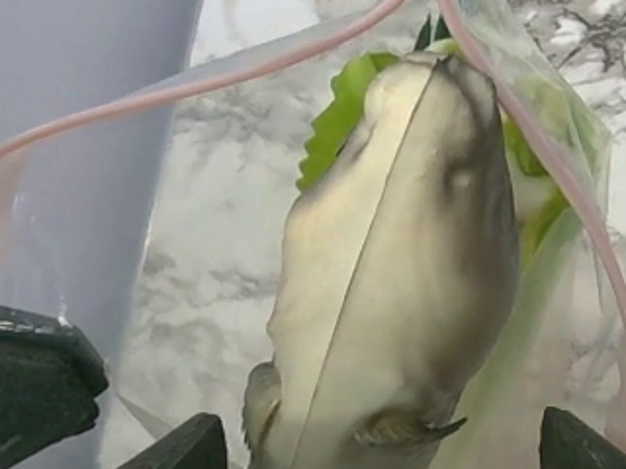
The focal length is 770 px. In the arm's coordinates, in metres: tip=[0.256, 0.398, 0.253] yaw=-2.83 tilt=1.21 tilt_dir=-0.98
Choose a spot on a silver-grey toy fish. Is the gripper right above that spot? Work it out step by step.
Silver-grey toy fish: at (390, 268)
Where the gripper would land: (380, 431)
Error right in the image ≈ 0.013 m
Error up in the image ≈ 0.027 m
Image right, in the arm's axes = (cos(yaw), sin(yaw)) = (cos(-2.83), sin(-2.83)) = (-0.952, -0.307)
Image up, in the arm's axes = (-sin(yaw), cos(yaw)) = (0.307, -0.952)
Move = error right × image right + error up × image up = 0.013 × (-0.952, -0.307) + 0.027 × (0.307, -0.952) = (-0.004, -0.030) m
New position = tip + move = (0.256, 0.398) + (-0.004, -0.030) = (0.252, 0.368) m
Length of the move = √((-0.004)² + (-0.030)²) = 0.030 m
Lined up (within 0.02 m)? 0.030 ≥ 0.02, so no
